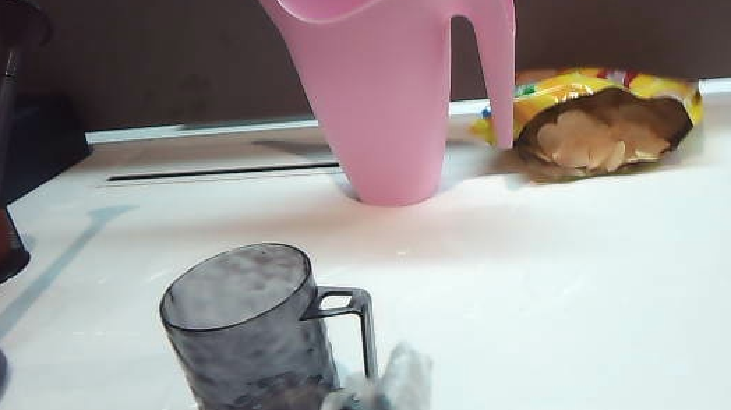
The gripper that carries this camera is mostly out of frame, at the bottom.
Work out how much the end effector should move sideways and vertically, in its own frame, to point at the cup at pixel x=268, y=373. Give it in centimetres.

7.1cm to the left and 16.9cm down

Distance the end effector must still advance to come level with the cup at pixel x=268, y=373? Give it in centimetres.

14.7cm

